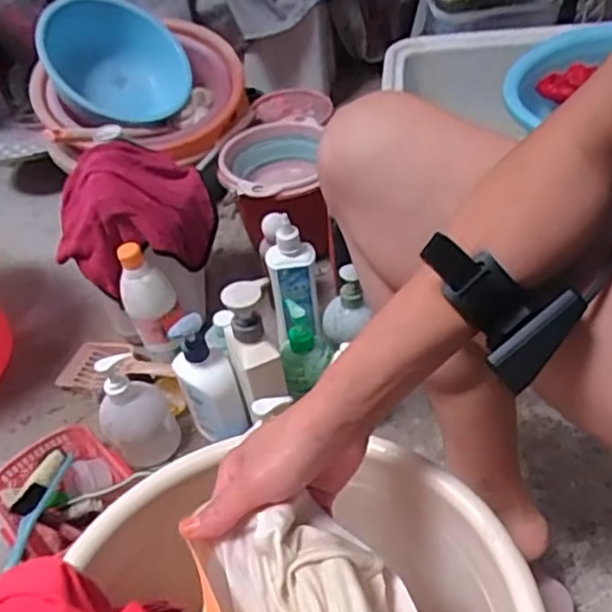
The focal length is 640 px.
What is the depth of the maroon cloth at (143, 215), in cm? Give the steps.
Edges: (60, 219), (218, 219)
Real size ~ 21.2 cm
Apparent size = 218 - 60 = 158 px
Distance from the camera = focal length * real size / apparent size = 640 * 21.2 / 158 = 85.9 cm
